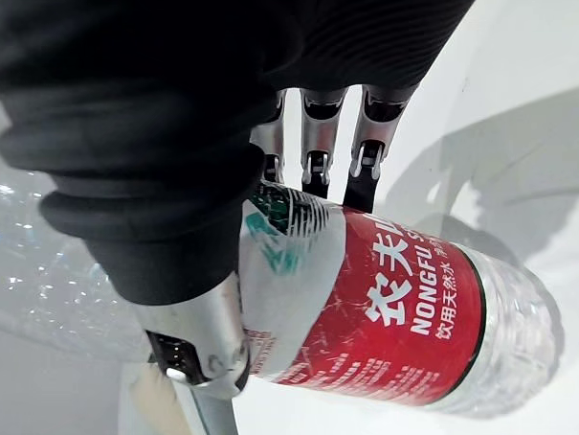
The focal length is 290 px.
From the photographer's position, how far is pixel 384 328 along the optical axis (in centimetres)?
8.6

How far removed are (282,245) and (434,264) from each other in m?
0.056

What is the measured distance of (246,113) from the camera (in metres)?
0.048

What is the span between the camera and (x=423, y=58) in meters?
0.069

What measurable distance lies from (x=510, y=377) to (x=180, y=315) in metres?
0.119

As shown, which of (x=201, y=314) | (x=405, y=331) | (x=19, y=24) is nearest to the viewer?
(x=19, y=24)

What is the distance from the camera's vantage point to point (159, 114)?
4.1cm

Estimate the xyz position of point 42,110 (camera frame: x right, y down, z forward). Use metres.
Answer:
(-0.035, -0.015, 0.039)

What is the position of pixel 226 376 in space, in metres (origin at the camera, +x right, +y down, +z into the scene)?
(-0.016, 0.041, 0.074)

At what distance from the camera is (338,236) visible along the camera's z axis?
0.090 meters

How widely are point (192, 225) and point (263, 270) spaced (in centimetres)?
3.2

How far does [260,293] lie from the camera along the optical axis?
0.252 feet

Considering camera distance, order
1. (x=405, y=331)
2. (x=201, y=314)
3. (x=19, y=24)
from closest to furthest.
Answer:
(x=19, y=24) < (x=201, y=314) < (x=405, y=331)

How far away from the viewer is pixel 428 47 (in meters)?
0.065

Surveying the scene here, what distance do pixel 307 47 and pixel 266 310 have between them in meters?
0.063

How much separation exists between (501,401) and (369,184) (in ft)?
0.335

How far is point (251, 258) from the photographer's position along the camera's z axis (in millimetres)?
77

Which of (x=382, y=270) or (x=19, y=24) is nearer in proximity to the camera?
(x=19, y=24)

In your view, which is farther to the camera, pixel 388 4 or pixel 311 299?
pixel 311 299

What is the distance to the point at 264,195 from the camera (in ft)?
0.287

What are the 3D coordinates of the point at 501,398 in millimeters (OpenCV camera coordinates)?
(81, 69, 110)

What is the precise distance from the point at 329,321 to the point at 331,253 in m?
0.020
